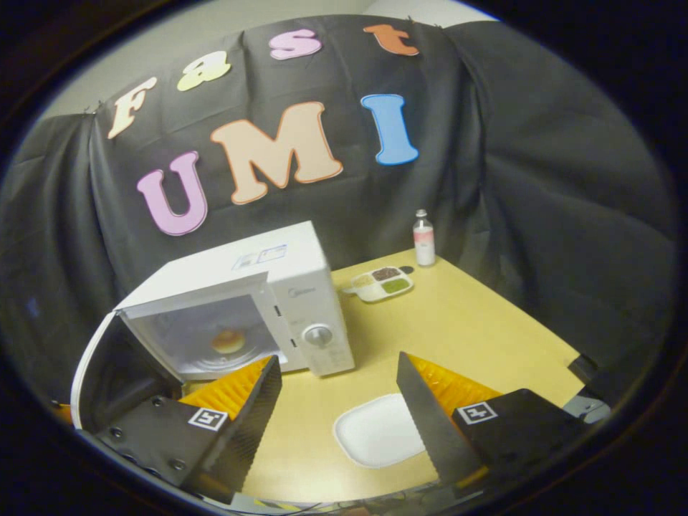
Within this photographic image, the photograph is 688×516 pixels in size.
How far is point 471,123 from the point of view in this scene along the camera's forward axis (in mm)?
626

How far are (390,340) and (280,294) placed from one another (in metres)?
0.267

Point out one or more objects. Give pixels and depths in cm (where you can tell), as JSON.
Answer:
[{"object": "microwave oven", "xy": [248, 304]}, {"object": "food", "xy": [228, 340], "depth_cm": 44.4}, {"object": "worktop", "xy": [470, 322], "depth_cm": 40.7}, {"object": "white plate", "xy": [380, 431], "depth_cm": 23.9}, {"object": "small bottle", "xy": [423, 238], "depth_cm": 63.8}, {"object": "divided tray", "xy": [383, 282], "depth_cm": 63.3}]

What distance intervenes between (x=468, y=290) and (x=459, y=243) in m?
0.408

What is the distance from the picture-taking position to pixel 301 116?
0.581 metres

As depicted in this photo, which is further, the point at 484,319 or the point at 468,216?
the point at 468,216

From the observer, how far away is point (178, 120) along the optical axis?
0.469 meters

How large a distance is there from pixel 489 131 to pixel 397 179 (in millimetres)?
462

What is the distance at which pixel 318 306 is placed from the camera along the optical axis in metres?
0.301

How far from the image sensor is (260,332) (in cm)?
46.9

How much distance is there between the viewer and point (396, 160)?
0.692 meters

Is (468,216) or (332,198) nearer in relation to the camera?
(332,198)

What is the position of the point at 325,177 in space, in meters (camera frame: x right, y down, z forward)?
(-0.057, -0.288, 0.678)

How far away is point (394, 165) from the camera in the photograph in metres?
0.701

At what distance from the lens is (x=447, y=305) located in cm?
48.4

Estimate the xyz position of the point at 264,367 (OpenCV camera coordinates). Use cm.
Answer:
(-4.7, 7.3, 11.6)

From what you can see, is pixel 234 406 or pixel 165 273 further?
pixel 165 273

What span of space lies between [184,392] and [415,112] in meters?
1.147
